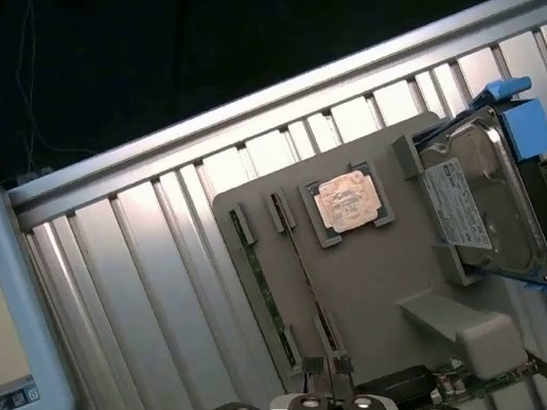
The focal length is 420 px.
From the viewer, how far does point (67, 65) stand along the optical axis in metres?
1.248

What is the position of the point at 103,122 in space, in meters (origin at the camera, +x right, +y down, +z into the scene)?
(-0.481, -0.233, 1.222)

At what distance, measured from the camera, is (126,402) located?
360mm

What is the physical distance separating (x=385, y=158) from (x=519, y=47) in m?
0.158

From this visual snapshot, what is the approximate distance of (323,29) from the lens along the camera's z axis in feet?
3.891

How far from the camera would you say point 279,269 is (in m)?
0.353

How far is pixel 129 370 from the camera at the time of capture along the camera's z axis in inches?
14.25

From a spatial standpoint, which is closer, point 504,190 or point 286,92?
point 504,190

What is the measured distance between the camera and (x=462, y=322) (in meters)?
0.248

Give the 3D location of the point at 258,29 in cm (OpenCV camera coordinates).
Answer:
(-4.2, -49.2, 119.5)

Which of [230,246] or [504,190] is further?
[230,246]

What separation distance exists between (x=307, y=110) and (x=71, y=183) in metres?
0.216

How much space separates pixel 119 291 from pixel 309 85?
0.802 feet

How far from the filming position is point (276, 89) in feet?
1.214

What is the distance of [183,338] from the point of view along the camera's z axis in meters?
0.361

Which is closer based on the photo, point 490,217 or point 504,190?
point 504,190

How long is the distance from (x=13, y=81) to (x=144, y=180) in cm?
115.4
